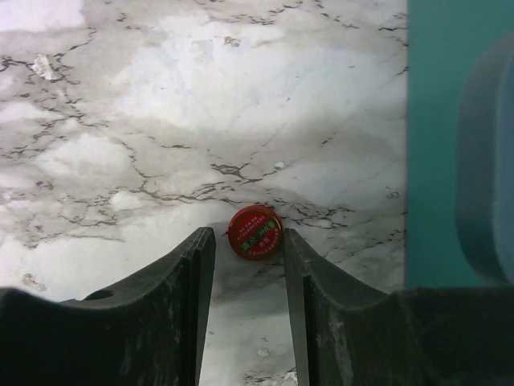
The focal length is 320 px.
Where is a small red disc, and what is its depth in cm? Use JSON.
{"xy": [255, 229], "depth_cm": 14.9}
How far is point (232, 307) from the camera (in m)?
0.16
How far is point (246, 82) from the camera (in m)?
0.15
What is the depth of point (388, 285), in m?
0.16
